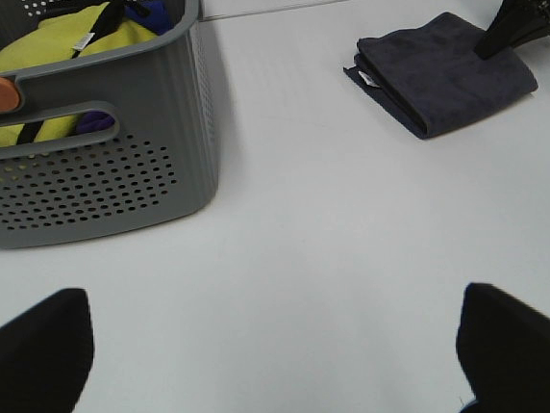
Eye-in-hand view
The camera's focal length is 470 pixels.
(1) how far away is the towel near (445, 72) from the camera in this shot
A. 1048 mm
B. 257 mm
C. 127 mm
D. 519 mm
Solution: D
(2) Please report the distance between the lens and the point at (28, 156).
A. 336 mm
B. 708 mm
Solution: A
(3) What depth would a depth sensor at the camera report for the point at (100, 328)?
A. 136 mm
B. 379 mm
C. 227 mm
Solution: B
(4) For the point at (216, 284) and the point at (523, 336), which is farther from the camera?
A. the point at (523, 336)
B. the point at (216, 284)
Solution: B
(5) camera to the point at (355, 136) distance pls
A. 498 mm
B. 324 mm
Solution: A
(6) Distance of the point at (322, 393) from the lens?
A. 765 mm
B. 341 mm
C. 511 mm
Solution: B
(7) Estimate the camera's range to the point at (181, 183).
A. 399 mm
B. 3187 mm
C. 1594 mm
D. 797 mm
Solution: A
